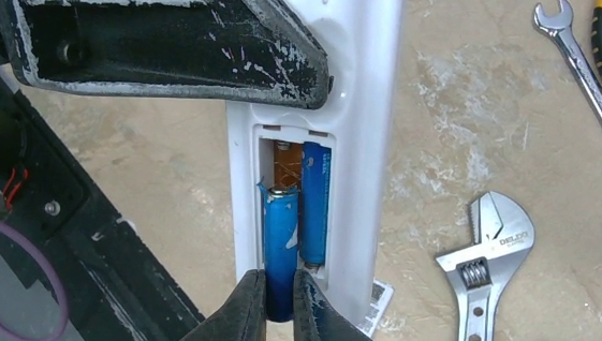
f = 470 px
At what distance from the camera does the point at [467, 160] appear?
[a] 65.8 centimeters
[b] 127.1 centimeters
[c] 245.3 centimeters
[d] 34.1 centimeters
d
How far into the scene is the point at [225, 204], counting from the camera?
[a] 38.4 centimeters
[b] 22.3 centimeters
a
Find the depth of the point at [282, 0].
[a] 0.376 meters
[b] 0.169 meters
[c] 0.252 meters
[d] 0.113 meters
d
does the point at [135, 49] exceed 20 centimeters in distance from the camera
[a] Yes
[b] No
b
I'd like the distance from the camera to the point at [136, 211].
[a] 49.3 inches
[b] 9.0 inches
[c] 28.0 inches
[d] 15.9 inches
d
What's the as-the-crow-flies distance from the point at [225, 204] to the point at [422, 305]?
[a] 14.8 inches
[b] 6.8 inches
b
